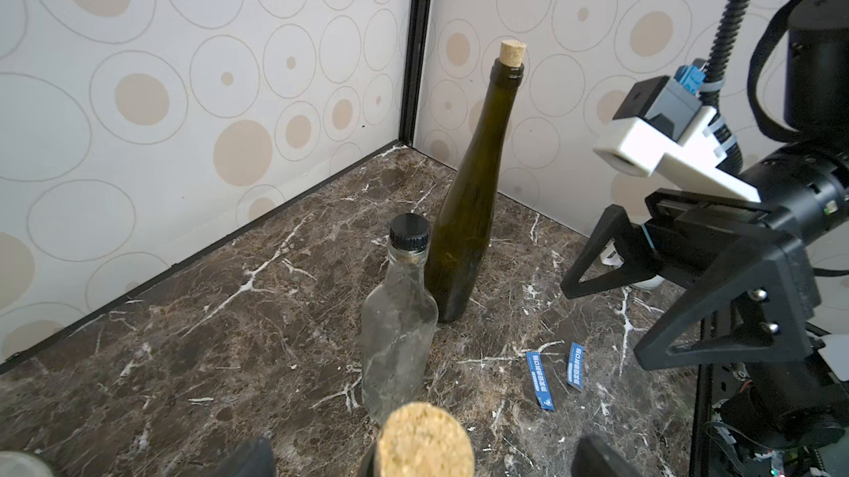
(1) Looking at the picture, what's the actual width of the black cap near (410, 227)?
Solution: About 2.6 centimeters
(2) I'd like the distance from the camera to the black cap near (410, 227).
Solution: About 23.4 centimeters
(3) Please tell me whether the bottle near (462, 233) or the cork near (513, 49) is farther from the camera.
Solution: The bottle
